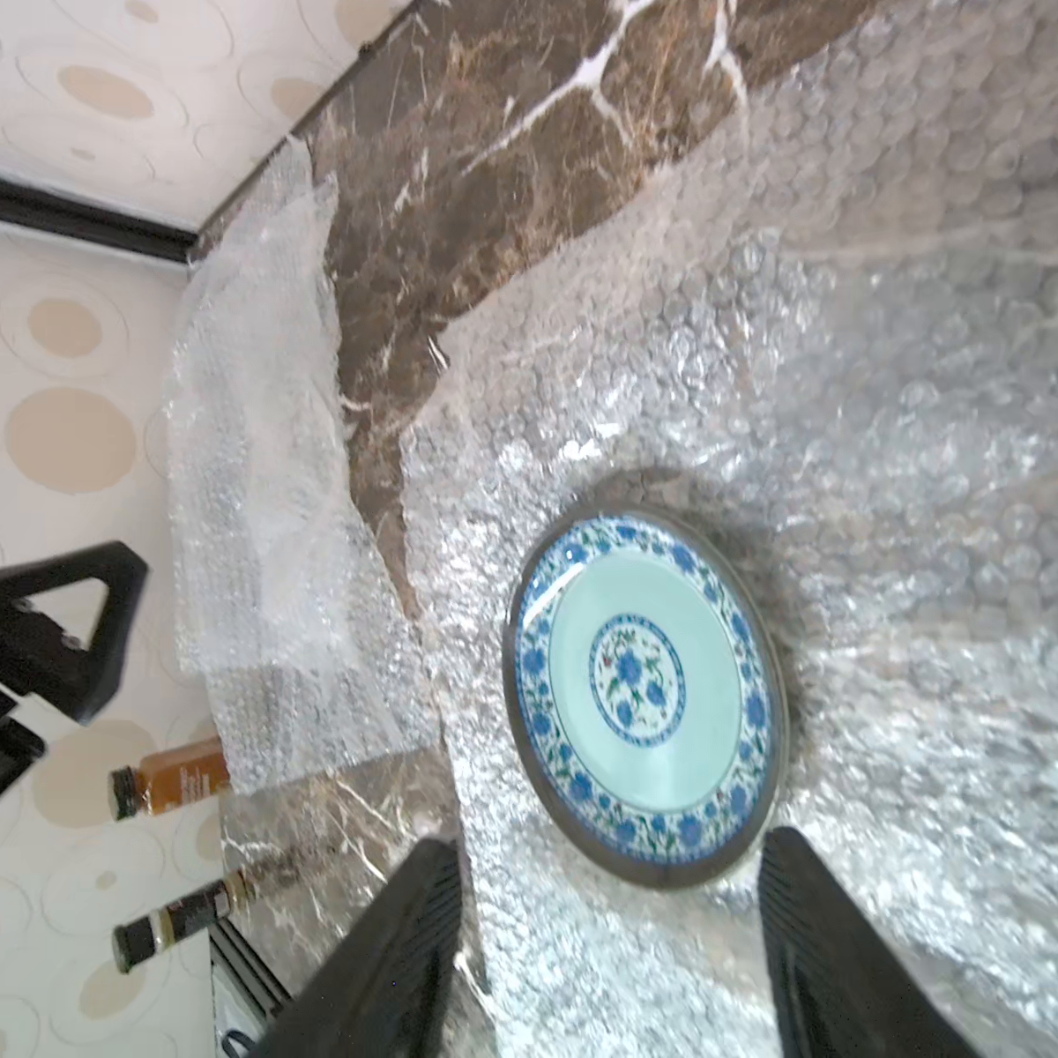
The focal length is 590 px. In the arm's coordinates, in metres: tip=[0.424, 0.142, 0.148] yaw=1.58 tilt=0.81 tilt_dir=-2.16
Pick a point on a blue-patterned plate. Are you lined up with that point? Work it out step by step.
Blue-patterned plate: pixel (643, 681)
Going straight down, the gripper lands at: (879, 676)
Error right in the image ≈ -0.098 m
Error up in the image ≈ -0.021 m
Image right, in the arm's axes = (cos(yaw), sin(yaw)) = (cos(1.58), sin(1.58)) = (-0.009, 1.000)
Image up, in the arm's axes = (-sin(yaw), cos(yaw)) = (-1.000, -0.009)
Move = error right × image right + error up × image up = -0.098 × (-0.009, 1.000) + (-0.021) × (-1.000, -0.009) = (0.022, -0.098) m
Goal = tip + move = (0.424, 0.142) + (0.022, -0.098) = (0.446, 0.044) m
Distance to move = √(0.022² + (-0.098)²) = 0.100 m
Lined up (within 0.02 m)? 0.100 ≥ 0.02, so no
